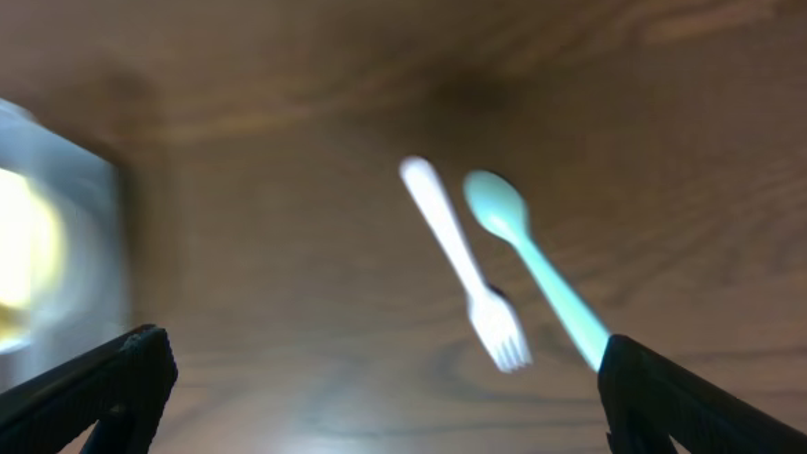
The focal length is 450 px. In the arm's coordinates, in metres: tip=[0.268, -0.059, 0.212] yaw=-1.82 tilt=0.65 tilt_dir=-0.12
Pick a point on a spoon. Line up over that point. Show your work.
Spoon: at (495, 200)
Where the gripper would land: (412, 323)
Error right in the picture ≈ 0.058 m
Error up in the picture ≈ 0.083 m
Picture right, in the arm's axes = (cos(yaw), sin(yaw)) = (cos(-1.82), sin(-1.82)) = (-0.247, -0.969)
Picture up, in the arm's axes = (-sin(yaw), cos(yaw)) = (0.969, -0.247)
Move = error right × picture right + error up × picture up = 0.058 × (-0.247, -0.969) + 0.083 × (0.969, -0.247) = (0.066, -0.077) m
Goal = tip + move = (0.268, -0.059) + (0.066, -0.077) = (0.334, -0.136) m
Length of the move = √(0.066² + (-0.077)²) = 0.101 m
Lined up to begin with (within 0.02 m)? 0.101 ≥ 0.02, so no
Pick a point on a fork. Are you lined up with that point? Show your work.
Fork: at (495, 322)
Where the gripper would land: (412, 323)
Error right in the picture ≈ 0.057 m
Error up in the picture ≈ 0.001 m
Picture right, in the arm's axes = (cos(yaw), sin(yaw)) = (cos(-1.82), sin(-1.82)) = (-0.247, -0.969)
Picture up, in the arm's axes = (-sin(yaw), cos(yaw)) = (0.969, -0.247)
Move = error right × picture right + error up × picture up = 0.057 × (-0.247, -0.969) + 0.001 × (0.969, -0.247) = (-0.013, -0.055) m
Goal = tip + move = (0.268, -0.059) + (-0.013, -0.055) = (0.255, -0.114) m
Length of the move = √((-0.013)² + (-0.055)²) = 0.057 m
Lined up (within 0.02 m)? 0.057 ≥ 0.02, so no
